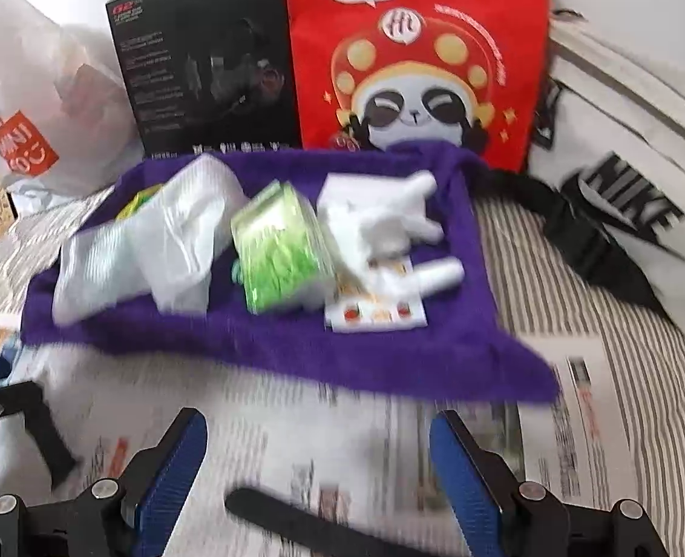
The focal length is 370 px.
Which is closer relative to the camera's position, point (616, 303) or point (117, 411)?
point (117, 411)

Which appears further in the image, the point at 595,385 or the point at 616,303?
the point at 616,303

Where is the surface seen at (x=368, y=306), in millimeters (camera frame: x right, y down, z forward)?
(17, 18, 238)

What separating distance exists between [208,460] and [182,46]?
1.259ft

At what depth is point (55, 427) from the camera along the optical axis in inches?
7.06

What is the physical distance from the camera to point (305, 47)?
0.992 feet

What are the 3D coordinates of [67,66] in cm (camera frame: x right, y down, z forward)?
(-30.4, -25.6, 28.7)

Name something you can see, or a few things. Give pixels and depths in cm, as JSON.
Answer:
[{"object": "white glove", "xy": [383, 214], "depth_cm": 24.1}, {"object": "green tissue pack", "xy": [281, 250], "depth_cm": 22.1}]

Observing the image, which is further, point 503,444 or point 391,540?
point 503,444

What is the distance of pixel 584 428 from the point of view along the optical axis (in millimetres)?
174

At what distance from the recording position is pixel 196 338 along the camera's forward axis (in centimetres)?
19.8

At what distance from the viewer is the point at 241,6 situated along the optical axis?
0.916 feet

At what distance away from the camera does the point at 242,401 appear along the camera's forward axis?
0.652 ft

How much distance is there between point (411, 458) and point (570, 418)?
0.335 feet

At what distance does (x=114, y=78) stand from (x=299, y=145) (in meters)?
0.264

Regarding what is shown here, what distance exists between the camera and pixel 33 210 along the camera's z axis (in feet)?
1.260

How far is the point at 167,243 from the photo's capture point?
260 millimetres

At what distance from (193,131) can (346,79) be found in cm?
19.1
